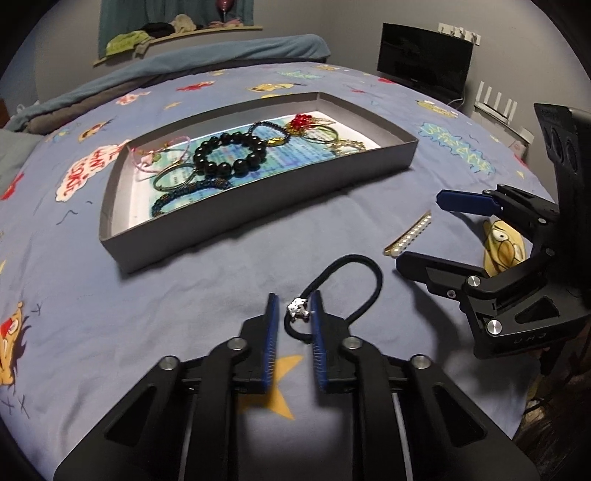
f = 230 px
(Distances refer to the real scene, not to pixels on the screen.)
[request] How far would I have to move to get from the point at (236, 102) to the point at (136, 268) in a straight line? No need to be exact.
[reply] 0.37 metres.
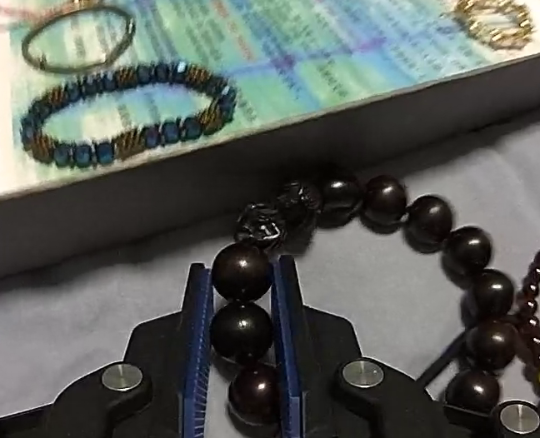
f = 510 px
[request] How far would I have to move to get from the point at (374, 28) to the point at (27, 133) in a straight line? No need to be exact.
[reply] 0.15 metres.
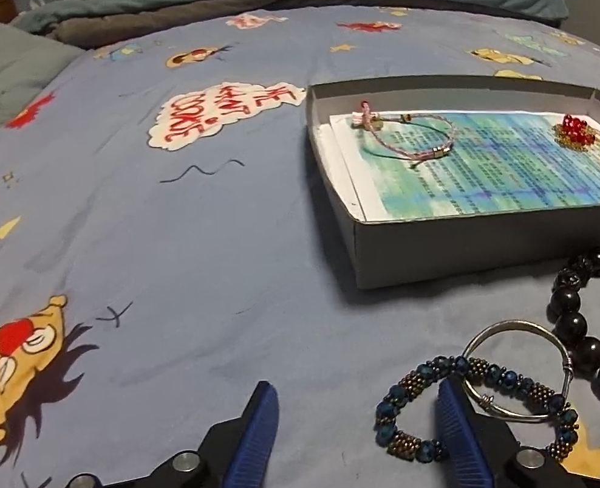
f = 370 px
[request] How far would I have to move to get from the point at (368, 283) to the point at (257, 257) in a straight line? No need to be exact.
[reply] 0.06 metres.
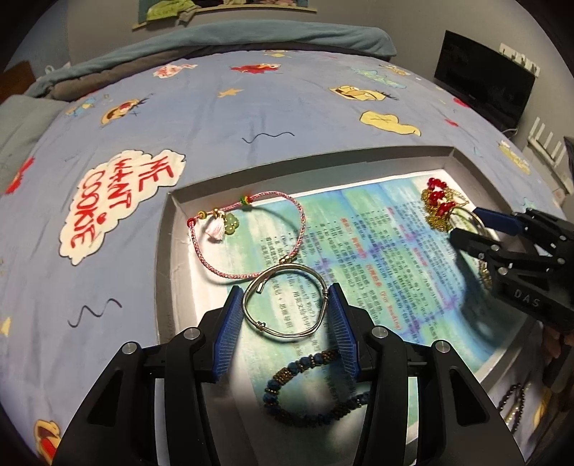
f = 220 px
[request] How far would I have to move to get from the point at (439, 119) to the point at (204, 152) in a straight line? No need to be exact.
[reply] 0.44 metres.
